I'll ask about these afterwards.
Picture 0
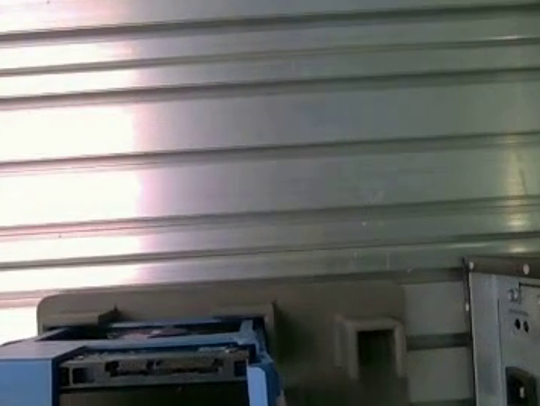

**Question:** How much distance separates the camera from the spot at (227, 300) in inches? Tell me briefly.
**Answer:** 13.8 inches from the camera.

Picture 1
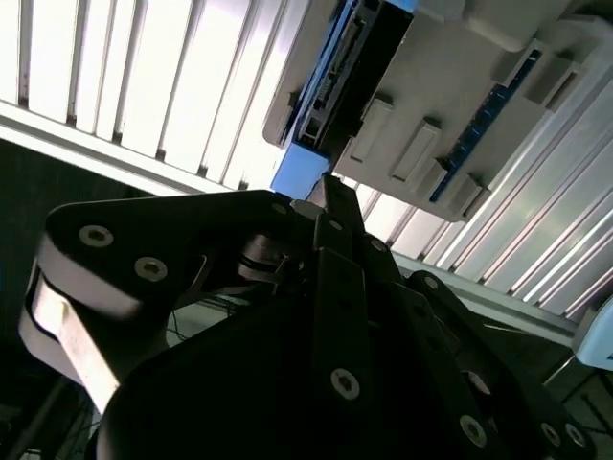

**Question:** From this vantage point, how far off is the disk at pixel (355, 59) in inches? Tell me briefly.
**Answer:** Roughly 6.2 inches from the viewpoint.

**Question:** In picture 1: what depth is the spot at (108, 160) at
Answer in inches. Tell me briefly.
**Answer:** Around 13.8 inches.

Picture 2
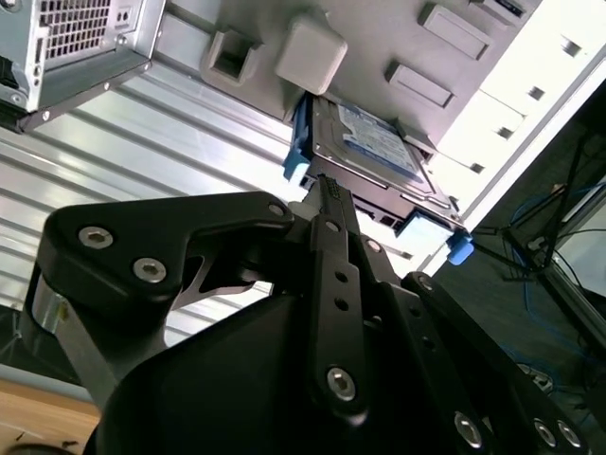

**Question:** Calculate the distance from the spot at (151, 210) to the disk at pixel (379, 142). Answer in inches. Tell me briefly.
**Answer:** Just about 8.0 inches.

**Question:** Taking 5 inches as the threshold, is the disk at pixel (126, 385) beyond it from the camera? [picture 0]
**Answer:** Yes

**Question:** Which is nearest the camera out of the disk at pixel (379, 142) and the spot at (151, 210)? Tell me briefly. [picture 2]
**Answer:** Looks like the spot at (151, 210).

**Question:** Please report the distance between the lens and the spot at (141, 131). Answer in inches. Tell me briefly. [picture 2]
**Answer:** 13.7 inches.

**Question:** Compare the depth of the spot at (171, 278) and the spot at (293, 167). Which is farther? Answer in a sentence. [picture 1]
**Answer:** The spot at (293, 167) is deeper.

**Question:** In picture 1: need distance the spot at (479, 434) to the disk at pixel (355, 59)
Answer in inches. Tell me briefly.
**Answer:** About 5.5 inches.

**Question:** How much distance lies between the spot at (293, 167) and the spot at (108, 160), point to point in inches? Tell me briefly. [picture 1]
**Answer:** Roughly 9.8 inches in a straight line.

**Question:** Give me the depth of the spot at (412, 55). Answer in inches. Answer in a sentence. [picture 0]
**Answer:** Its depth is about 14.6 inches.

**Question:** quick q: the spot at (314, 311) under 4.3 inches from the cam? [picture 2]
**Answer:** Yes

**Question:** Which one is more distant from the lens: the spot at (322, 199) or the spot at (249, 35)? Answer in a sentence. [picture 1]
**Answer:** The spot at (249, 35) is farther.

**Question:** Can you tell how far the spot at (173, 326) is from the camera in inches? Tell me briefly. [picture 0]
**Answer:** Depth: 12.8 inches.

